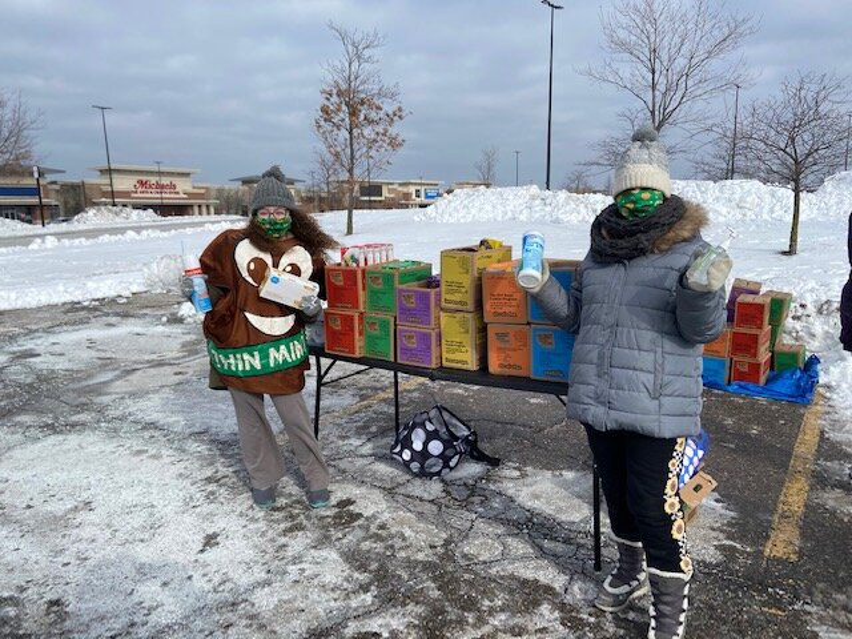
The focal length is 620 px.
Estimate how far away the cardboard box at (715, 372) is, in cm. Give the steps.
Edge pixels: (715, 356), (715, 385)
Actual size ≈ 26.5 cm
Size in the image = 385 - 356 = 29 px
Depth = focal length · actual size / size in the image = 620 · 26.5 / 29 = 566.6 cm
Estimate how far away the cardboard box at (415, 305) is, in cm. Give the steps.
Edge pixels: (430, 276), (430, 329)
Actual size ≈ 34.0 cm
Size in the image = 329 - 276 = 53 px
Depth = focal length · actual size / size in the image = 620 · 34.0 / 53 = 397.7 cm
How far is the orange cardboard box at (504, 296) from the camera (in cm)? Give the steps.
Edge pixels: (505, 262), (505, 324)
Actual size ≈ 36.7 cm
Size in the image = 324 - 262 = 62 px
Depth = focal length · actual size / size in the image = 620 · 36.7 / 62 = 367.0 cm
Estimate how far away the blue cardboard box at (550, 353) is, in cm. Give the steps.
Edge pixels: (551, 325), (551, 381)
Actual size ≈ 31.7 cm
Size in the image = 381 - 325 = 56 px
Depth = focal length · actual size / size in the image = 620 · 31.7 / 56 = 351.0 cm
